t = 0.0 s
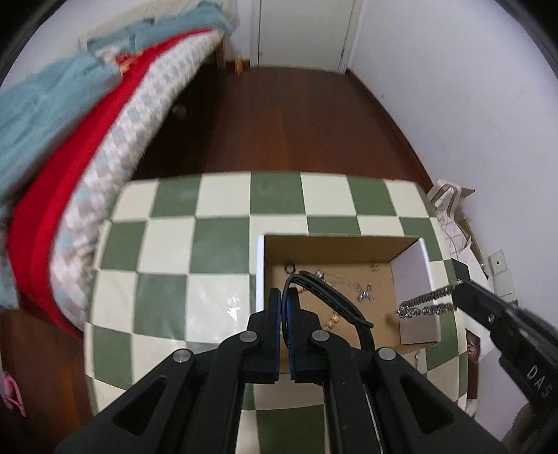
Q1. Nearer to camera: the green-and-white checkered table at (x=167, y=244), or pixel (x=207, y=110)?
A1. The green-and-white checkered table at (x=167, y=244)

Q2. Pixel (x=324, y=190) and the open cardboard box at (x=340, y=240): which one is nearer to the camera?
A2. The open cardboard box at (x=340, y=240)

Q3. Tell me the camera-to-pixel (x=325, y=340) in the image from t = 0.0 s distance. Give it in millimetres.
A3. 74 mm

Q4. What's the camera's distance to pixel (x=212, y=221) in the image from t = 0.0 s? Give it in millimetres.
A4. 278 mm

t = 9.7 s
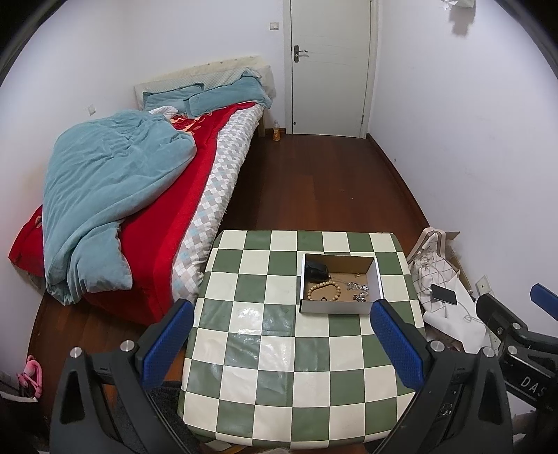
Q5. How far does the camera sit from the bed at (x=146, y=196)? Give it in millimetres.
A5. 647 mm

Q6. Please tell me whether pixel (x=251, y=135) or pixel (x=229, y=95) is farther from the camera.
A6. Pixel (x=229, y=95)

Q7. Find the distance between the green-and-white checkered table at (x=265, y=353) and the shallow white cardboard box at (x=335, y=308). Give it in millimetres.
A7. 183 mm

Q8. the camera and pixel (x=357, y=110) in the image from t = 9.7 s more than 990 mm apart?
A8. Yes

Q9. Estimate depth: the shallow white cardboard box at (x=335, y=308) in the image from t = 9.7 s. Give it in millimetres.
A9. 447 mm

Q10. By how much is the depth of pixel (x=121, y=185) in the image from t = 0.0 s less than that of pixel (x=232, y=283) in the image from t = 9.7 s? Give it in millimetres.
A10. 199 mm

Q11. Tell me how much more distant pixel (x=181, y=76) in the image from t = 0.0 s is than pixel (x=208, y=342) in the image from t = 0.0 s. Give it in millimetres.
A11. 365 mm

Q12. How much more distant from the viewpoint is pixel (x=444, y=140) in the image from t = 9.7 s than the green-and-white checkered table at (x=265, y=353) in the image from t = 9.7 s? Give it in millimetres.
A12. 477 mm

